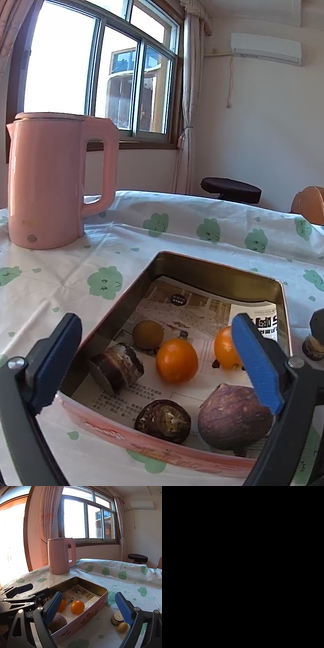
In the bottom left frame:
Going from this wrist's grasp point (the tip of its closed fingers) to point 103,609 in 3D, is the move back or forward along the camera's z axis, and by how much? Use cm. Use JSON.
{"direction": "forward", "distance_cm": 6.1}

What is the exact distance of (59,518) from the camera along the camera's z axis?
1015 millimetres

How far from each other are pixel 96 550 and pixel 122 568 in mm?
1322

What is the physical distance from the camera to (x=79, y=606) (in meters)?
0.172

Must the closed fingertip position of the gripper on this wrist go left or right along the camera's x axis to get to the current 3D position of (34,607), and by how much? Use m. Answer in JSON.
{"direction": "left", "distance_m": 0.080}

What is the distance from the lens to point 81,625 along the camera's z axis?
0.133m

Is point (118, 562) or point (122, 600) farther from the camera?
point (118, 562)

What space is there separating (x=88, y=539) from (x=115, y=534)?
1.055 m

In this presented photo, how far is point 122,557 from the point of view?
6.816ft

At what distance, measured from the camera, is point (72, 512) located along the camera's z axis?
1.191 metres

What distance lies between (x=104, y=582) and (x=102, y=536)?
172.3 centimetres

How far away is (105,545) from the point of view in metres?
1.741

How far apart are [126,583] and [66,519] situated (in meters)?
1.361

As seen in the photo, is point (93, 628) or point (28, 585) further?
point (28, 585)

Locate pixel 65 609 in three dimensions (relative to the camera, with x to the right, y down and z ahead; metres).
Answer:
(-0.047, 0.124, 0.196)

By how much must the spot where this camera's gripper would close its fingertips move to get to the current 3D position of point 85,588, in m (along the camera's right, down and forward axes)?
(0.004, 0.038, 0.158)

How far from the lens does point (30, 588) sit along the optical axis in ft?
0.577

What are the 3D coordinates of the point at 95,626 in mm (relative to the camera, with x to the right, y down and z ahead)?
(30, 139, 136)

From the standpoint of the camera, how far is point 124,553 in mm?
2041

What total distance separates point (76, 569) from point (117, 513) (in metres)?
2.293

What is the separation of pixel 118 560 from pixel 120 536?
2.475ft

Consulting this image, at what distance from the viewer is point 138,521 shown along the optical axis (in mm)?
1563

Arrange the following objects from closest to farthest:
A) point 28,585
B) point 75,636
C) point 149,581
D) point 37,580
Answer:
point 75,636 → point 28,585 → point 149,581 → point 37,580

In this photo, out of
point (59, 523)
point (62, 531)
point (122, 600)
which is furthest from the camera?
point (62, 531)

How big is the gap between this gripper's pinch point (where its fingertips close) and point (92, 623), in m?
0.094

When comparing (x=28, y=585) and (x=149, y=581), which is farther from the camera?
(x=149, y=581)

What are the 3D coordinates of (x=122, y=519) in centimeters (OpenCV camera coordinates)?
(118.5, -145.0, 171.1)
